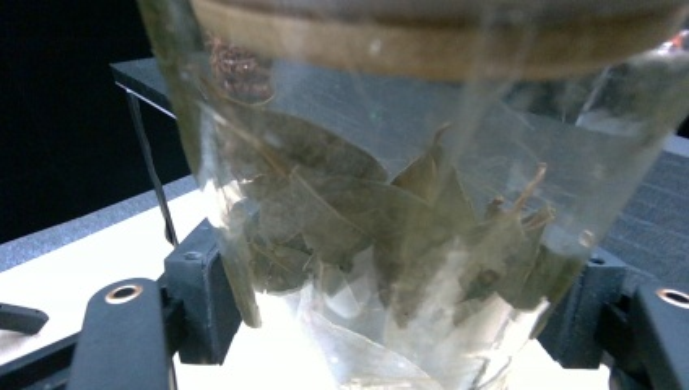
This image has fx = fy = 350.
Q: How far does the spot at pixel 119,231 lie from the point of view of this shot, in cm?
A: 44.5 cm
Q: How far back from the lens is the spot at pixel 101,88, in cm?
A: 97.8 cm
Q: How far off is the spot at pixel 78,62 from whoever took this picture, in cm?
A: 91.5 cm
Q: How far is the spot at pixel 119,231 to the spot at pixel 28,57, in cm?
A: 72.0 cm
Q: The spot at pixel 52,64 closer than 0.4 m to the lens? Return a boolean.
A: False
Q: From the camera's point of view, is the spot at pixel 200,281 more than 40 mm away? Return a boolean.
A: True
